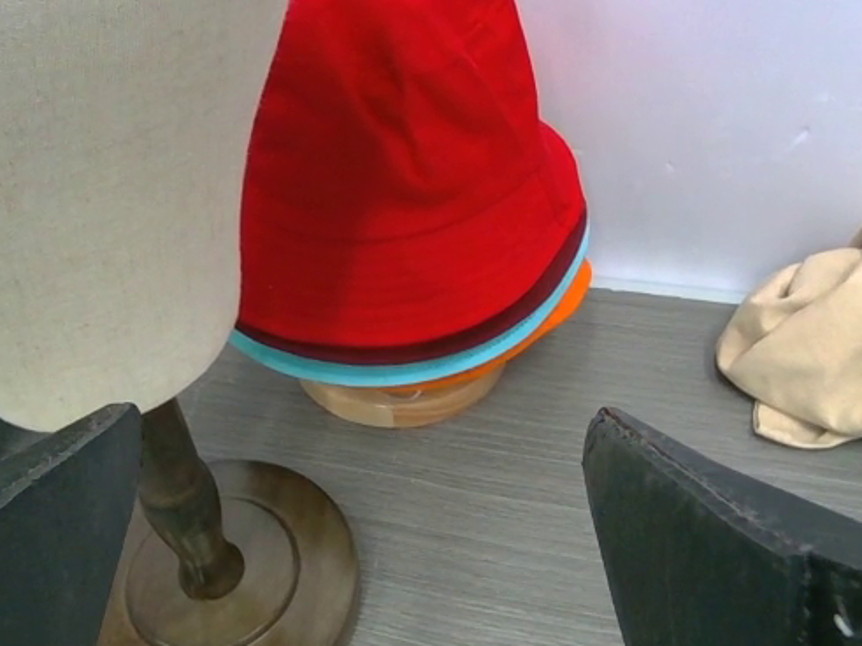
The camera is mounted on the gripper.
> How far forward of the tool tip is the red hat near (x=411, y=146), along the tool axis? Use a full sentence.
Along where the gripper points, the separation between its tips and the red hat near (x=411, y=146) is 0.204 m.
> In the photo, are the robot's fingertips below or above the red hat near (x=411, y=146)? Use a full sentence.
The robot's fingertips appear below the red hat near (x=411, y=146) in the photo.
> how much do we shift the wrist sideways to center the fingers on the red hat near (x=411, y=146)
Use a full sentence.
With respect to the gripper tips, the lateral displacement of the red hat near (x=411, y=146) is 0.022 m right.
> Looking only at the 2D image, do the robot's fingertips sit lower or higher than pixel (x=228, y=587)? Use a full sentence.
The robot's fingertips are higher in the 2D image.
